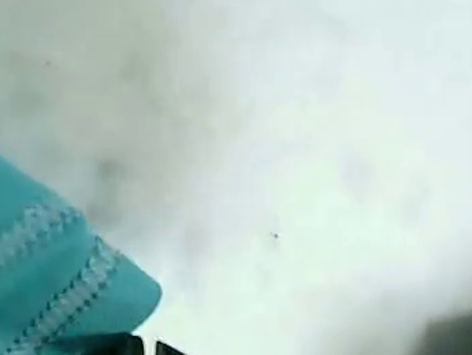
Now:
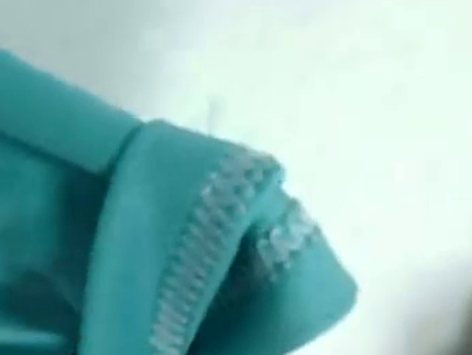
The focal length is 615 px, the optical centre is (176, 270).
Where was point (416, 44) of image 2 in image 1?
[406, 7]
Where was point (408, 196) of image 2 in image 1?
[368, 196]
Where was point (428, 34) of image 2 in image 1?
out of view
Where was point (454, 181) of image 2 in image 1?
[424, 186]
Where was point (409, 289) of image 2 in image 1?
[353, 311]
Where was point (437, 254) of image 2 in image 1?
[390, 272]
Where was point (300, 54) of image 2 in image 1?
out of view
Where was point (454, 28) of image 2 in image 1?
out of view
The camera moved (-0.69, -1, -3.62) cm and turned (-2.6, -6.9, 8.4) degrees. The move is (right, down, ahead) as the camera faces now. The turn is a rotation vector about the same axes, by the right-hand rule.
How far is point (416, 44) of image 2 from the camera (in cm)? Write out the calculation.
In image 1: (406, 7)
Lens distortion: small
Corrected for the turn = (406, 7) rotated by (2.6, 6.9, -8.4) degrees = (454, -80)
Parallax in y = -80 − 44 = -124 px
Pixels from centre = -80 − 270 = -350 px
Depth = (focal length × move down − pixels from centre × move ahead) ÷ parallax = (615 × (-1) − (-350) × (-3.62)) ÷ (-124) = (-615 − 1267) ÷ (-124) = -1882 ÷ (-124) = 15.2 cm
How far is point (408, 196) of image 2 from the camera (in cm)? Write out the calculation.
In image 1: (368, 196)
Lens distortion: small
Corrected for the turn = (368, 196) rotated by (2.6, 6.9, -8.4) degrees = (439, 129)
Parallax in y = 129 − 196 = -67 px
Pixels from centre = 129 − 270 = -141 px
Depth = (focal length × move down − pixels from centre × move ahead) ÷ parallax = (615 × (-1) − (-141) × (-3.62)) ÷ (-67) = (-615 − 510.42) ÷ (-67) = -1125.42 ÷ (-67) = 16.8 cm
